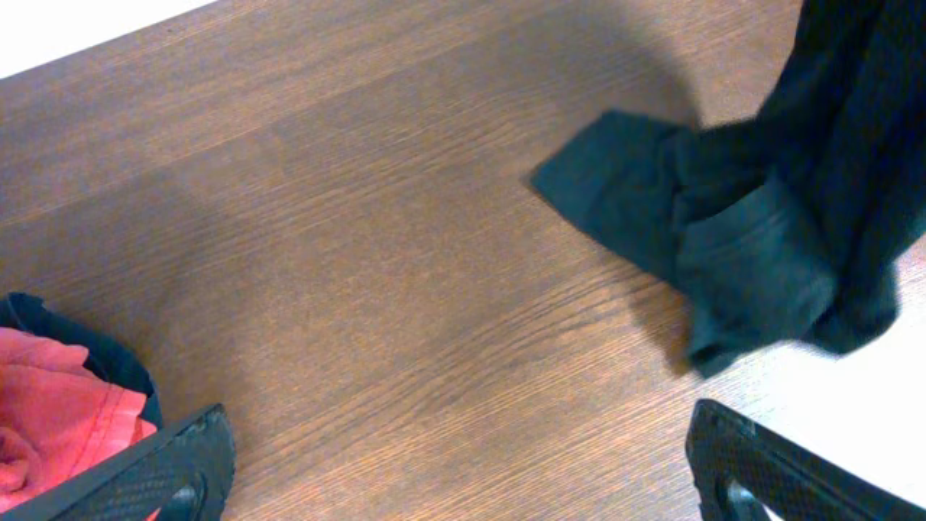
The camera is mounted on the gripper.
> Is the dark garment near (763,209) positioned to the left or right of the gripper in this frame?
right
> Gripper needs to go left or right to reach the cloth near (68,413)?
left
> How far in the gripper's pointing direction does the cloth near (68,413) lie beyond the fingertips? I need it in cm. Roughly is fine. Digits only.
11
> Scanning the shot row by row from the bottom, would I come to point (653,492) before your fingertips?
yes
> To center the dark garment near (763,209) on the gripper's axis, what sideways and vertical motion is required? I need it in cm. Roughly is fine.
20 to the right / 3 down
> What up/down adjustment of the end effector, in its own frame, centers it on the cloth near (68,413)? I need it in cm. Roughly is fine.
11 down
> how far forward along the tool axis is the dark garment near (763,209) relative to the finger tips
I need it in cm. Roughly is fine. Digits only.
23
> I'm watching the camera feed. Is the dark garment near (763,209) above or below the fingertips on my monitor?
above
